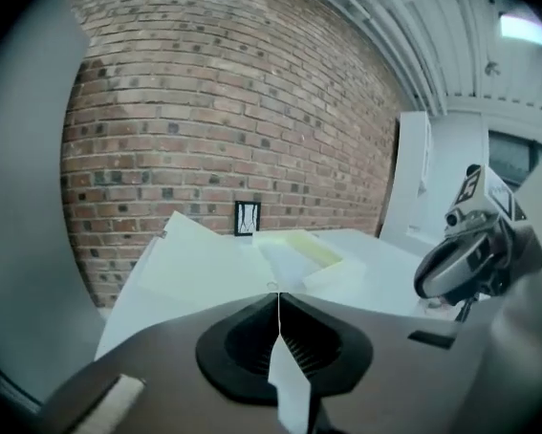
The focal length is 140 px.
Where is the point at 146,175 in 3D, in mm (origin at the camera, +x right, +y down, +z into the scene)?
(-445, -153, 421)

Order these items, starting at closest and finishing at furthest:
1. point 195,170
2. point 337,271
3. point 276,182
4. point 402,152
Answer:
point 337,271
point 195,170
point 276,182
point 402,152

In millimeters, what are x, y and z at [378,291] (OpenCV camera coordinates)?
(315, 217, 335)

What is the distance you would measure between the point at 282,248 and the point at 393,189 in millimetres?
1314

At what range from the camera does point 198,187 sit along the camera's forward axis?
0.521 metres

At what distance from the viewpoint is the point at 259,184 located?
63.0 centimetres

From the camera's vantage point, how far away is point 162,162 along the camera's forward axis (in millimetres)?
435

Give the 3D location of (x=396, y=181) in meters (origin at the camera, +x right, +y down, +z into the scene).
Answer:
(1.180, -0.352, 1.090)

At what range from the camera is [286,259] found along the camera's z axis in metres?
0.469

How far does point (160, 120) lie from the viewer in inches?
15.30

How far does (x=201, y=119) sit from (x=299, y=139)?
44.5cm

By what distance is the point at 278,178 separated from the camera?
664 mm

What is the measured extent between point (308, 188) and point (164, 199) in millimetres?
666

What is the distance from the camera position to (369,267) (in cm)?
47.1

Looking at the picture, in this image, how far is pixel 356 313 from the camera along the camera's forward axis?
6.5 centimetres

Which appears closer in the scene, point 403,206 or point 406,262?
point 406,262

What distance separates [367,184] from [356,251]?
0.708 metres

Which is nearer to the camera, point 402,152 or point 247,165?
point 247,165

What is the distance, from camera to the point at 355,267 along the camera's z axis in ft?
1.123

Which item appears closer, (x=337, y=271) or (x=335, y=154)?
(x=337, y=271)

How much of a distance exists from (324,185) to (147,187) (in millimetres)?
851

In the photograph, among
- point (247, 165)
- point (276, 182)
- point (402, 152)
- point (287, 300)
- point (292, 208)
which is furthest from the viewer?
point (402, 152)

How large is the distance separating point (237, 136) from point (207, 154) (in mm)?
137
